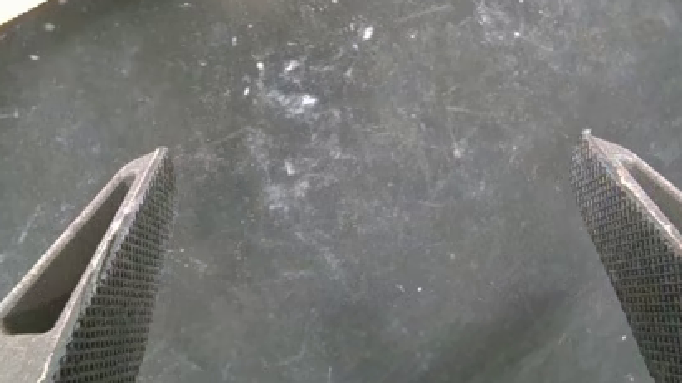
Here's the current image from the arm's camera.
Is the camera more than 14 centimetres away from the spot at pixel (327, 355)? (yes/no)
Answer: Yes.
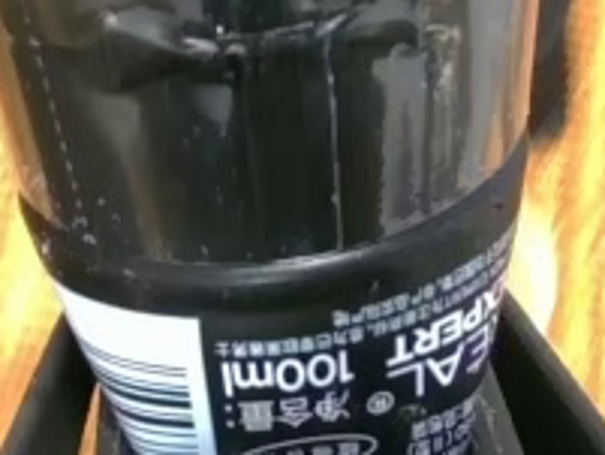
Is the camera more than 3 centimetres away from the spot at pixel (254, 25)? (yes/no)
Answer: Yes.
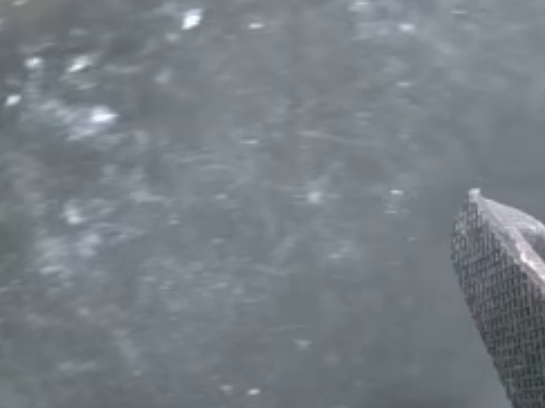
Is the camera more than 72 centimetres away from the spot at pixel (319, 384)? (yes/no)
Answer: No.
